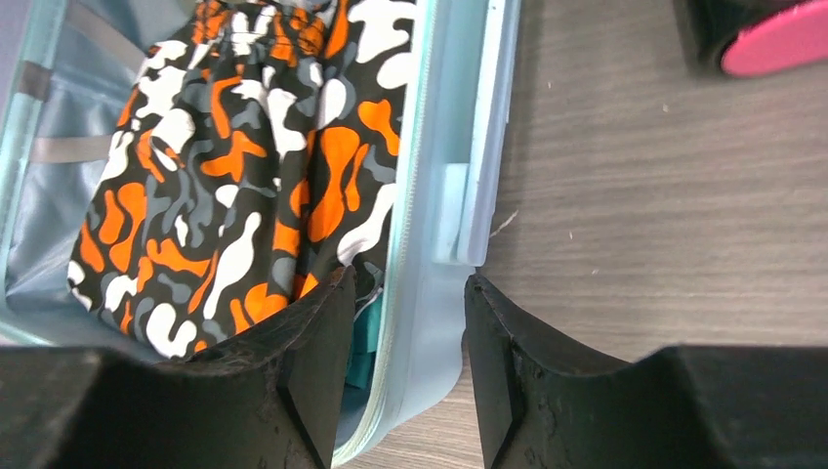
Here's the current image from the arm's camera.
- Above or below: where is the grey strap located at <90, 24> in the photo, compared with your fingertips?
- above
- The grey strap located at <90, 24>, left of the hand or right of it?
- left
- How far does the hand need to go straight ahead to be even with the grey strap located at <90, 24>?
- approximately 28.4 centimeters
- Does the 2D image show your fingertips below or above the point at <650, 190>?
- below
